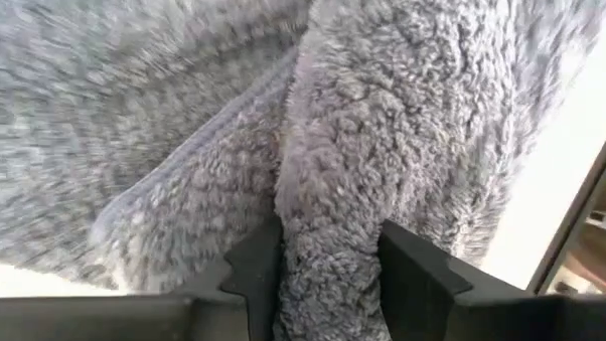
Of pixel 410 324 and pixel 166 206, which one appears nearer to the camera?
pixel 410 324

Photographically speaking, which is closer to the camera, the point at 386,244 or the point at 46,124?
the point at 386,244

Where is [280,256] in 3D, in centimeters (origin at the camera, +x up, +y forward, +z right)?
(-2.3, 8.9, -0.6)

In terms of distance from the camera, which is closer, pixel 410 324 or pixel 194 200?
pixel 410 324

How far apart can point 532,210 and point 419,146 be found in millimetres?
181

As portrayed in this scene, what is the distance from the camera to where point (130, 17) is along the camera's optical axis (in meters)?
0.119

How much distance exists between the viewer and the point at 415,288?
0.072 meters

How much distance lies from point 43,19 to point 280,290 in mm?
126

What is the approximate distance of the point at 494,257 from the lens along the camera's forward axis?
0.229 metres

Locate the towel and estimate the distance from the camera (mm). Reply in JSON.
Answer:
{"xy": [326, 244], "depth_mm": 93}

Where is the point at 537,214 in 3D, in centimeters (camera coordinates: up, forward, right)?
(-3.1, 23.1, 16.6)

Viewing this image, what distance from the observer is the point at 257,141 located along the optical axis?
115mm

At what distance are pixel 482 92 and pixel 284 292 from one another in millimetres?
90

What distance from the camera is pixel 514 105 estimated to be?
11.5 centimetres

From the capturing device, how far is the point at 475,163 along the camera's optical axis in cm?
11.1

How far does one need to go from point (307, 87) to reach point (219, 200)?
0.162 feet

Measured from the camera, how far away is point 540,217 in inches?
9.12

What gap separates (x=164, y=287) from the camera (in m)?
0.117
